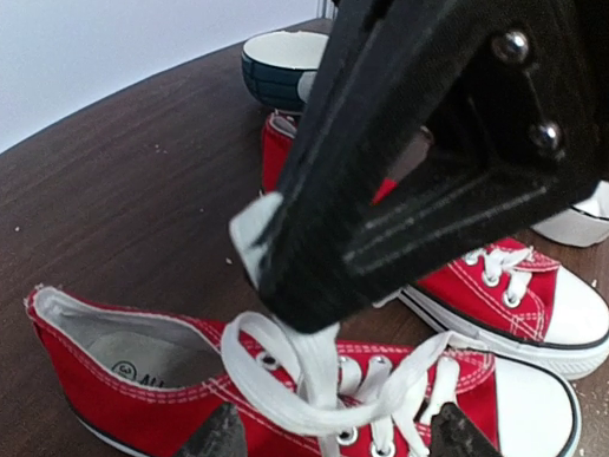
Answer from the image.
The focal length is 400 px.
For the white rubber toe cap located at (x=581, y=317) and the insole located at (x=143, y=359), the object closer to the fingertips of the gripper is the insole.
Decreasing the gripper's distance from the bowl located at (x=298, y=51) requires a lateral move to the left.
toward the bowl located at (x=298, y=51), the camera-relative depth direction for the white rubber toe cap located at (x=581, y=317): farther
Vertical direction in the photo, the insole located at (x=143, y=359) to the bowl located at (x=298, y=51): up.
